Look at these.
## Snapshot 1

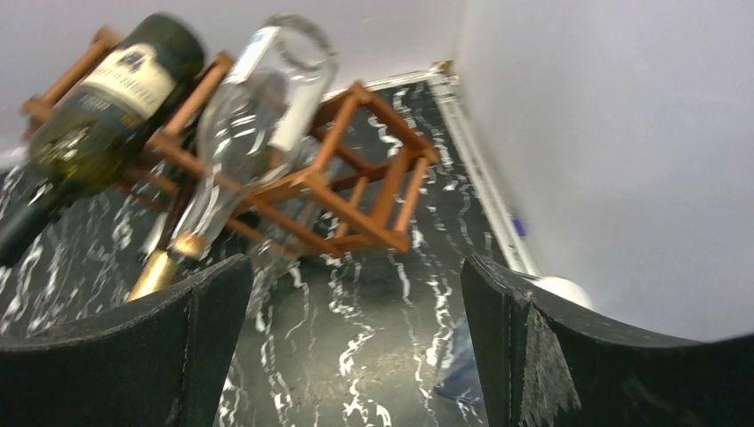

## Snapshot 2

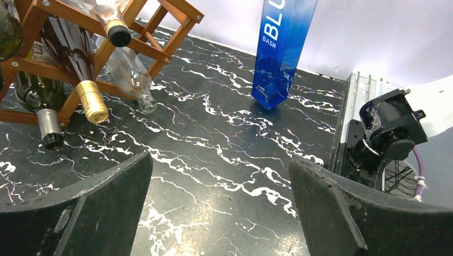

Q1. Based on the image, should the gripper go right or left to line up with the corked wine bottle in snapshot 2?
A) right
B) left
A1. B

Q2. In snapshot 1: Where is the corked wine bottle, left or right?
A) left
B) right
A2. A

